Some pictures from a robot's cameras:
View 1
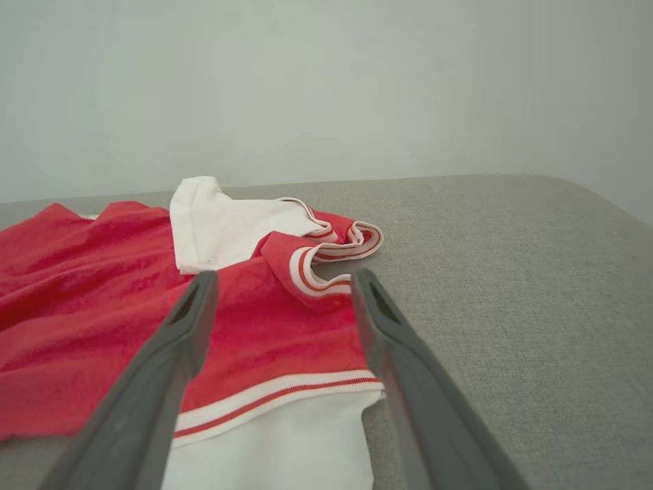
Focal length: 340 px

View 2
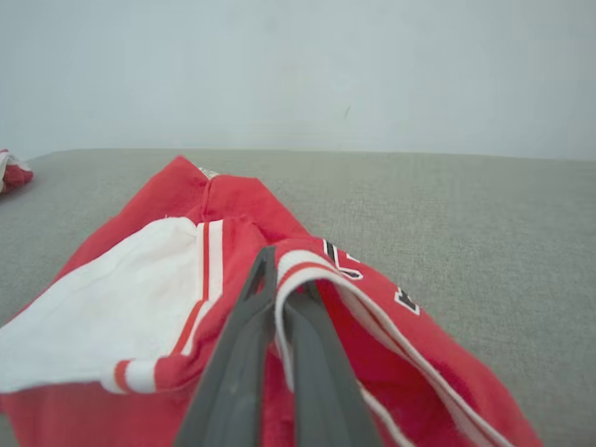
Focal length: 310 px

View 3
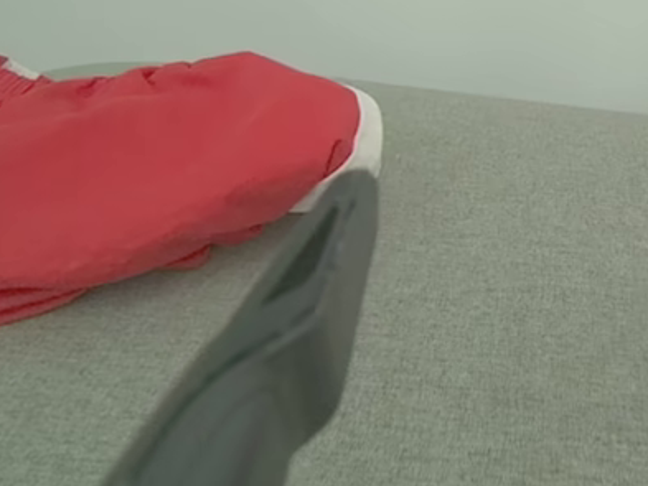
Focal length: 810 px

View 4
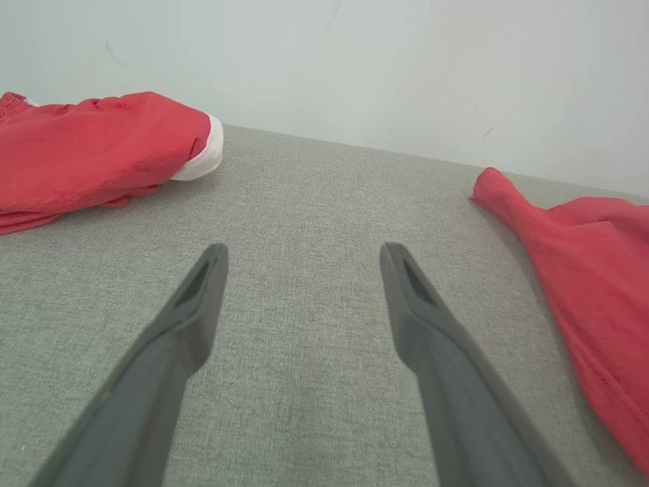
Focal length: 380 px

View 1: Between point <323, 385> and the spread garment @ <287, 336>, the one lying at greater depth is the spread garment @ <287, 336>.
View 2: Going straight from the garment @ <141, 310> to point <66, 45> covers 28 inches.
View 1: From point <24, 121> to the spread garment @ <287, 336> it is 29 inches.
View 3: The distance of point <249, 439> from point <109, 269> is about 9 inches.
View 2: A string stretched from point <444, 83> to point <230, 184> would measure 15 inches.
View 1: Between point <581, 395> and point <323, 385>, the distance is 5 inches.
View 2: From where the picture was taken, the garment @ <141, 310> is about 7 inches away.
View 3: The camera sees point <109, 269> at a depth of 12 inches.
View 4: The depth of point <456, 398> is 3 inches.
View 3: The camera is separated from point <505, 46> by 24 inches.
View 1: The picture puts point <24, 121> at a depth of 23 inches.
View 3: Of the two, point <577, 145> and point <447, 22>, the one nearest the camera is point <577, 145>.
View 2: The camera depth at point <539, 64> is 16 inches.
